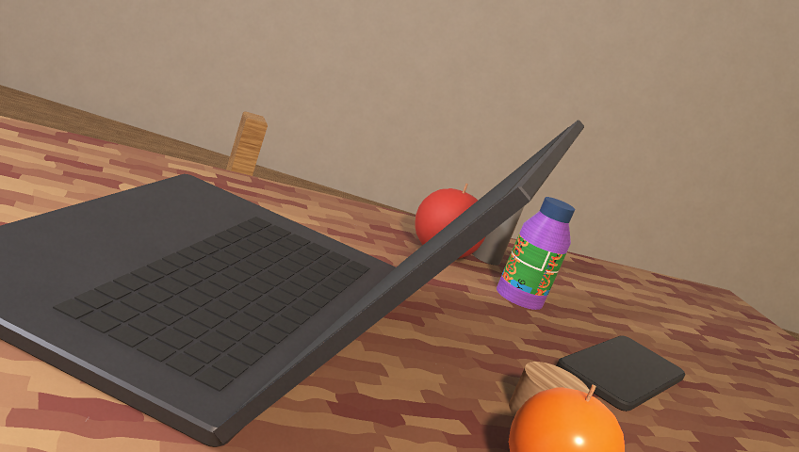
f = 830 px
Query: Is the bottle at pixel <537, 255> farther from the camera than the laptop at pixel <212, 293>?
Result: Yes
Query: Is the phone at pixel <623, 372> farther from the camera than point <292, 164>?
Result: No
Query: Is point <181, 254> farther from the camera than point <199, 418>?
Result: Yes
Query: Is point <577, 234> farther from the camera than point <401, 288>?
Result: Yes
Query: Is point <200, 341> farther from the camera than point <460, 104>?
Result: No
Query: If I drew a straight line from the phone at pixel <623, 372> to the laptop at pixel <212, 293>, how long would it be, in m?
Result: 0.350 metres
Query: Checking: how far is point <199, 418> from the bottle at pixel <537, 255>, in m?
Result: 0.416 metres
Query: How much is the distance from point <577, 234> to point <200, 341>, in m?
Result: 3.763 metres
